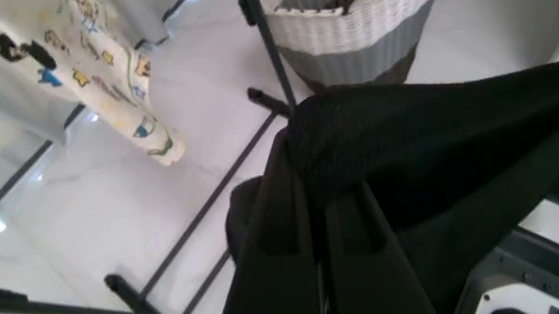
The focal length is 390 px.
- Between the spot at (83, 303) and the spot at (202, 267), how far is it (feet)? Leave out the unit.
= 1.2
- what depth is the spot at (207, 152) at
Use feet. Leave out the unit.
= 4.1
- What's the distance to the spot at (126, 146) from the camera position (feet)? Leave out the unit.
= 4.4
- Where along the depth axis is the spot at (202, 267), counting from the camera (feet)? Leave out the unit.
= 3.6
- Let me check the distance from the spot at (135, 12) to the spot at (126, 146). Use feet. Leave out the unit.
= 1.6
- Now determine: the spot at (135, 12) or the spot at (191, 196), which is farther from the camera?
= spot at (135, 12)
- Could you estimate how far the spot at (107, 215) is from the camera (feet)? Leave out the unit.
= 4.0
